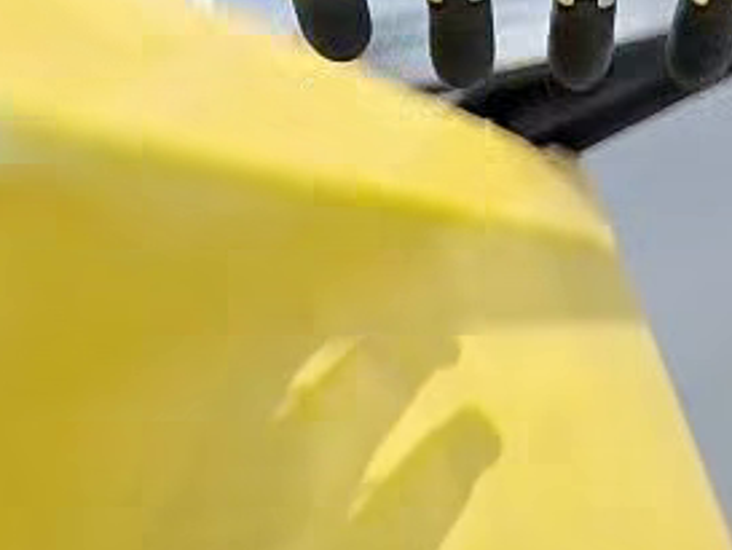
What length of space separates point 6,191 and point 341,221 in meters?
0.049

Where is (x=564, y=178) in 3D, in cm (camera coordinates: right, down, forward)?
(4.8, -2.4, 19.8)

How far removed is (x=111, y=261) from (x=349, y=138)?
46 millimetres

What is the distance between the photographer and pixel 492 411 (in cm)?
14.3

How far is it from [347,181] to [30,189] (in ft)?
0.158

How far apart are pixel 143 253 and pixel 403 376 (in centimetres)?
4.3

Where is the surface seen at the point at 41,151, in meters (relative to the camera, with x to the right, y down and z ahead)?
(-0.037, -0.015, 0.106)

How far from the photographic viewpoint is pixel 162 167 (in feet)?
0.378

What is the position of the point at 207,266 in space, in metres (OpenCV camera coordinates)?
(-0.022, -0.001, 0.123)

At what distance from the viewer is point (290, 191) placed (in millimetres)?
130

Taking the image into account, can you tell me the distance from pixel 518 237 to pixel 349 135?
4.1 cm

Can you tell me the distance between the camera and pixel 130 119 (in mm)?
112

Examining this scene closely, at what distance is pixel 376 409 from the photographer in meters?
0.128

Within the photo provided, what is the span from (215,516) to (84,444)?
18 mm

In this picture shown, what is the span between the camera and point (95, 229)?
113 millimetres

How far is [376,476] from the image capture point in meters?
0.124

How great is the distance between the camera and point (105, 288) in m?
0.112

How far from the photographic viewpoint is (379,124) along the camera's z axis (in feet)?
0.497
